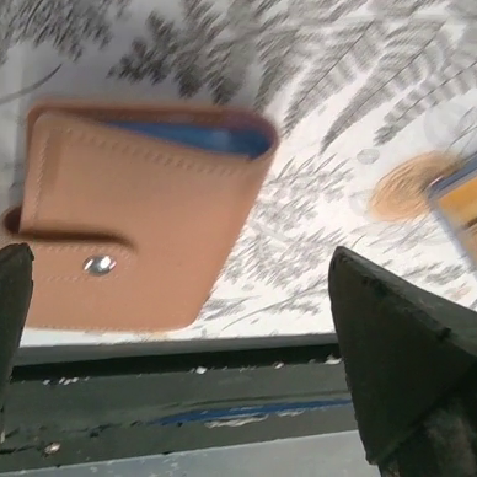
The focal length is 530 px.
- How wide do my fingers need to spread to hold the card holder located at [133, 219]?
- about 7.8 cm
- The card holder located at [133, 219] — depth?
- about 16.7 cm
